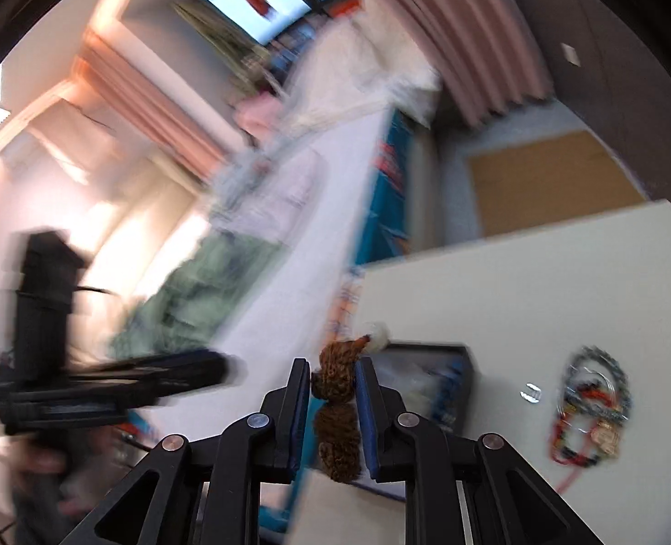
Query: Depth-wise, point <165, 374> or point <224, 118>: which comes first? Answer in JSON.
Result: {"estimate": "point <165, 374>"}
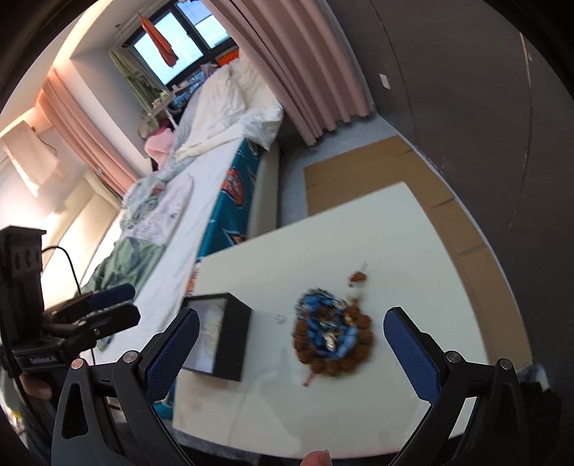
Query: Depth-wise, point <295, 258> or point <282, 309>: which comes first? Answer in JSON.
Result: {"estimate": "point <282, 309>"}
